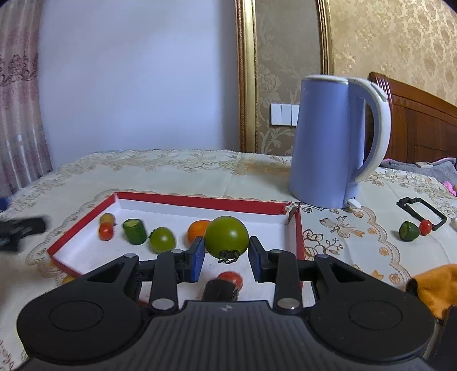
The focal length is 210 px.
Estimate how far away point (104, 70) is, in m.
0.830
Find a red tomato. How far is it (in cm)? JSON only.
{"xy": [229, 276], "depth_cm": 20.2}
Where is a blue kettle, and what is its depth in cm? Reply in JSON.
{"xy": [327, 168], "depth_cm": 32.9}
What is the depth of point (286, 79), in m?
0.761
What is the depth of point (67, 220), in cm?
33.2
